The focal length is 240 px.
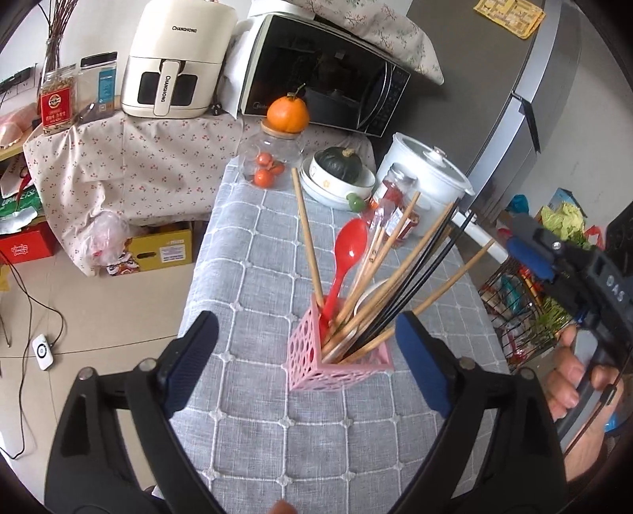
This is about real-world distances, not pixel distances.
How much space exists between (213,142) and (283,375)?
51.2cm

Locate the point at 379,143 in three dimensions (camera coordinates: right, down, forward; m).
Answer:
(0.274, -0.394, 0.823)

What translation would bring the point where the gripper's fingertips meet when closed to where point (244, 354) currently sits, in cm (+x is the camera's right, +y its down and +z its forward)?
(-7.0, 8.5, 12.4)

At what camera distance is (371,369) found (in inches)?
7.29

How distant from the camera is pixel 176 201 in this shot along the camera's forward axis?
1.750 ft

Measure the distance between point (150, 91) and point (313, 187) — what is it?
41.5 centimetres

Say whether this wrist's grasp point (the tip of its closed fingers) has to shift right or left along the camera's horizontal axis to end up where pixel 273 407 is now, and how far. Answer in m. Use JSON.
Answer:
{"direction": "left", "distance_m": 0.035}

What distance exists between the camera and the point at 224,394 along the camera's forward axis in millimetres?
213

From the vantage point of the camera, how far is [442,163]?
1.597 feet

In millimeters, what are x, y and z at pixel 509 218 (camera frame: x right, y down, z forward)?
(2195, -325, 1926)

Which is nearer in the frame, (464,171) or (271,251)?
(271,251)

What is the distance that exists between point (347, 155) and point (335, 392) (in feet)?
1.436

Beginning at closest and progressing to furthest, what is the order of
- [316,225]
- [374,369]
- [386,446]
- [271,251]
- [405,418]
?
1. [374,369]
2. [386,446]
3. [405,418]
4. [271,251]
5. [316,225]

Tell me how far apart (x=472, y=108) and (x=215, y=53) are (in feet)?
2.431

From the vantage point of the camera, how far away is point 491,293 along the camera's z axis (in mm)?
577

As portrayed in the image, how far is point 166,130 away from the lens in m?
0.425

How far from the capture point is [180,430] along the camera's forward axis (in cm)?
16.6

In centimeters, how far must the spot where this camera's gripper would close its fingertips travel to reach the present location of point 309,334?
9.1

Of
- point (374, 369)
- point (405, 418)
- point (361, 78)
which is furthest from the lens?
point (361, 78)

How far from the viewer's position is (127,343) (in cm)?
44.3

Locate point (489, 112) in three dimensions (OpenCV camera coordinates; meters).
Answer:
(0.558, -0.416, 0.494)

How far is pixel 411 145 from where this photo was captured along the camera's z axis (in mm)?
515

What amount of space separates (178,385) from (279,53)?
21.26 inches

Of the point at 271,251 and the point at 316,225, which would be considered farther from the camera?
the point at 316,225

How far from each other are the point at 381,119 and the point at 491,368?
70.1cm

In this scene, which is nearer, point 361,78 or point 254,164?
point 254,164

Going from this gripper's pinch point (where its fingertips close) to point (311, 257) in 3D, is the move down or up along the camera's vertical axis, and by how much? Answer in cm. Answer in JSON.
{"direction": "up", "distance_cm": 2.8}
